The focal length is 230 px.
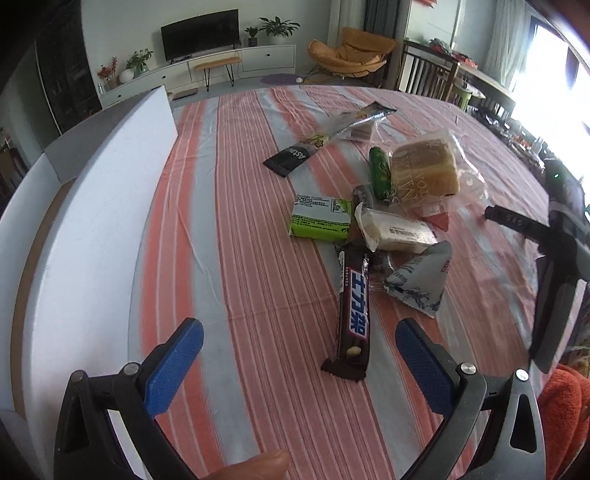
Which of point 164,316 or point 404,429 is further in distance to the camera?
point 164,316

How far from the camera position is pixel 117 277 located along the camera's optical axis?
5.66 inches

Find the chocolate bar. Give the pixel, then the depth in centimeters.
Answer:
(354, 310), 14.6 centimeters

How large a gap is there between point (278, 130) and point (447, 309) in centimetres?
31.4

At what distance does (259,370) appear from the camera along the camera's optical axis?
0.140 metres

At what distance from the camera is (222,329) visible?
15.5 centimetres

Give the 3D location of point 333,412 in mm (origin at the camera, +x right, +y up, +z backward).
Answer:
(24, -107, -125)

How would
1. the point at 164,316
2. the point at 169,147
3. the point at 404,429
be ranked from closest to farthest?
1. the point at 404,429
2. the point at 164,316
3. the point at 169,147

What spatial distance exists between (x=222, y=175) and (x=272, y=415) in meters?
0.245

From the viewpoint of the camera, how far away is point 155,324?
152mm

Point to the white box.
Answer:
[93,206]

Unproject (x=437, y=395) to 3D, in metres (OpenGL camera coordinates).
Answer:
(0.052, -0.053, -0.060)

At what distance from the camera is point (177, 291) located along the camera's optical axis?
16.8 cm

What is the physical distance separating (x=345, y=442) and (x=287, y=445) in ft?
0.130

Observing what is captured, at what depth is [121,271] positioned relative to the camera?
0.152 metres

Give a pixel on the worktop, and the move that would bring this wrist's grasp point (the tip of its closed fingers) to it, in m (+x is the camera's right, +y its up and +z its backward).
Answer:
(259, 206), offset (-0.038, 0.081, -0.087)

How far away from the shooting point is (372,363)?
0.472ft

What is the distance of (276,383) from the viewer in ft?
0.446

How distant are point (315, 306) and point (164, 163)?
0.273 metres

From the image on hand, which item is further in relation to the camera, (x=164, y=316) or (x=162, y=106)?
(x=162, y=106)
